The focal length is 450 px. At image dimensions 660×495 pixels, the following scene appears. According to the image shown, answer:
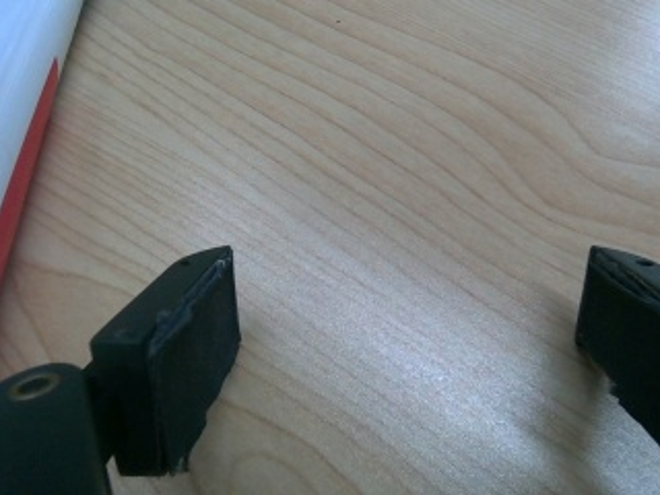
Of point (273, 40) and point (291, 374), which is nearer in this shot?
point (291, 374)

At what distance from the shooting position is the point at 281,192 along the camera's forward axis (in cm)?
12.5

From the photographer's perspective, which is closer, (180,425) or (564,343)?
(180,425)

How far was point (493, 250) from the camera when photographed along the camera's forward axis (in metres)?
0.11

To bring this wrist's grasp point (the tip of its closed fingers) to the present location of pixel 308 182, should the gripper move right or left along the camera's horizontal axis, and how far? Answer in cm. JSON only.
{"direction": "left", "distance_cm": 2.4}

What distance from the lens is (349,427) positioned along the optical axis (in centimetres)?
9.5

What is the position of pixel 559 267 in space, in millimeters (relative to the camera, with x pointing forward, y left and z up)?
(108, -58, -5)

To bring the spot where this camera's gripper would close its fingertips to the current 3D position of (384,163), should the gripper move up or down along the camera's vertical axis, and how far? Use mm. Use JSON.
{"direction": "up", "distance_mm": 30}

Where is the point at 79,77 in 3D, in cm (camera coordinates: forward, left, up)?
(15.4, 8.2, 5.6)

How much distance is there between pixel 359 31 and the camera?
15.6 cm

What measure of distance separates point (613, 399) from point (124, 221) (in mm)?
127

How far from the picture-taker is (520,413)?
93 millimetres

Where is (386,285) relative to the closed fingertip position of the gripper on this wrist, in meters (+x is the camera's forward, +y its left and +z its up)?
(-0.002, 0.005, -0.003)

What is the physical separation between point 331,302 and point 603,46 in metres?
0.13

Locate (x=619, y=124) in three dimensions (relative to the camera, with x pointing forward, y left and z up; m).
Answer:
(0.128, -0.088, 0.037)

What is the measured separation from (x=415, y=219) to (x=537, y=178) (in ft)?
0.12

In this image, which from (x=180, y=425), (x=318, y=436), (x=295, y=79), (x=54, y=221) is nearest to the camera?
(x=180, y=425)

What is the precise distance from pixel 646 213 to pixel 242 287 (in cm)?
10.8

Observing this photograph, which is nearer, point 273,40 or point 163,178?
point 163,178

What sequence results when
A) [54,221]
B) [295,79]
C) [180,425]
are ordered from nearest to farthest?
1. [180,425]
2. [54,221]
3. [295,79]

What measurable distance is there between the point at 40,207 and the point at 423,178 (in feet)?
0.35

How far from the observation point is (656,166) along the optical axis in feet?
0.39

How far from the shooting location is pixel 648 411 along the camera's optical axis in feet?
0.22

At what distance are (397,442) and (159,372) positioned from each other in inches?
2.09

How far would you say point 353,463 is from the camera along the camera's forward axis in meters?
0.09

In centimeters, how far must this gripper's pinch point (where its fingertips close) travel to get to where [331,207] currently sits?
2.7

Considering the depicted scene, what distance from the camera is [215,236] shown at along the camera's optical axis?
120 millimetres
